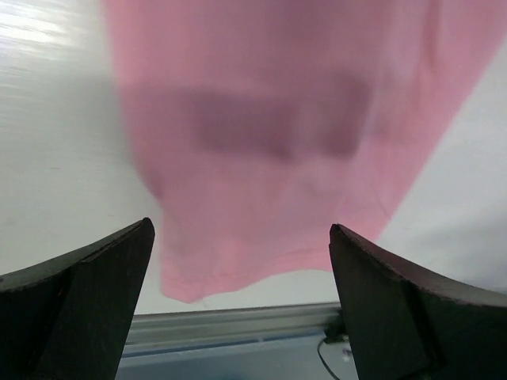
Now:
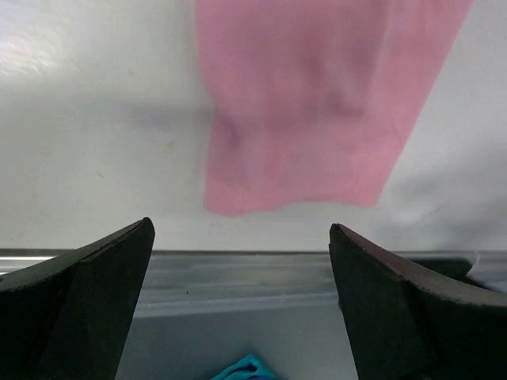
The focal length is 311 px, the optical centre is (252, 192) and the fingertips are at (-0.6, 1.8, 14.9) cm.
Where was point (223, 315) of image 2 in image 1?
[195, 361]
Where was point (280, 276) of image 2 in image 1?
[254, 327]
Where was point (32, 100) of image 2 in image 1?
out of view
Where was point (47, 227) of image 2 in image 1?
out of view
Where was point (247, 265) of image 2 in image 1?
[219, 320]
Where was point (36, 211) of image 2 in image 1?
out of view
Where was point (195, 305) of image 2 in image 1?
[164, 356]
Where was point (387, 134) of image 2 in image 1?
[370, 208]
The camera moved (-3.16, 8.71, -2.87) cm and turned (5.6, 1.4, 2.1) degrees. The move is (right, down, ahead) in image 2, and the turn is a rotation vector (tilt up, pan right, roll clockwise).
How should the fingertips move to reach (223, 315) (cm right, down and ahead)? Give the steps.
Match in image 1: (195, 361)
Lens distortion: small
Without the rotation = (195, 361) rotated by (-5.6, -1.4, -2.1) degrees = (191, 406)
Shift in y = 406 - 315 = 91 px
Pixels from centre = 406 - 192 = 214 px
Depth = (focal length * move down - pixels from centre * move ahead) / shift = (311 * 8.71 - 214 * (-2.87)) / 91 = (2708.81 - (-614.18)) / 91 = 3322.99 / 91 = 36.5 cm
Right of the camera ~ -3.5 cm
Down from the camera ~ 14.6 cm
Offset = (right, down, depth) - fingertips = (-3.5, 14.6, 36.5) - (-0.6, 1.8, 14.9) = (-2.9, 12.8, 21.6) cm
If I closed now, would that point be between the fingertips? no
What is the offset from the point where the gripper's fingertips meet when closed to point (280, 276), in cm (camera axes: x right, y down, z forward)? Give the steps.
Match in image 1: (254, 327)
Lens distortion: small
Without the rotation = (254, 327) rotated by (-5.6, -1.4, -2.1) degrees = (252, 365)
Shift in y = 365 - 276 = 89 px
Pixels from centre = 365 - 192 = 173 px
Depth = (focal length * move down - pixels from centre * move ahead) / shift = (311 * 8.71 - 173 * (-2.87)) / 89 = (2708.81 - (-496.51)) / 89 = 3205.32 / 89 = 36.0 cm
Right of the camera ~ 3.2 cm
Down from the camera ~ 9.9 cm
Offset = (right, down, depth) - fingertips = (3.2, 9.9, 36.0) - (-0.6, 1.8, 14.9) = (3.8, 8.1, 21.1) cm
If I closed now, would that point be between the fingertips? no
